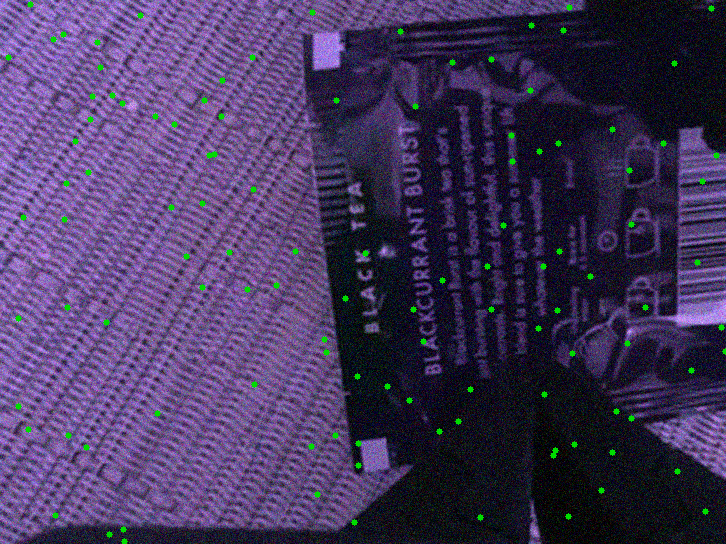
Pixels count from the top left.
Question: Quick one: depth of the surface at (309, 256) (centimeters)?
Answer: 10.2

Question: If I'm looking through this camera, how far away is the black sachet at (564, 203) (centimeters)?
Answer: 9.5

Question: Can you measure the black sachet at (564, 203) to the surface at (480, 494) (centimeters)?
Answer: 4.8

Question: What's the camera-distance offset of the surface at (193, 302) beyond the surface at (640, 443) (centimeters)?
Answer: 2.8

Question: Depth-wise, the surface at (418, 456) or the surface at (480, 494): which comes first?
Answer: surface at (480, 494)

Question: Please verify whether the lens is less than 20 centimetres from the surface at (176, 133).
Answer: yes

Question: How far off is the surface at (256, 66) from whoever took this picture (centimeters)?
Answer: 10.5

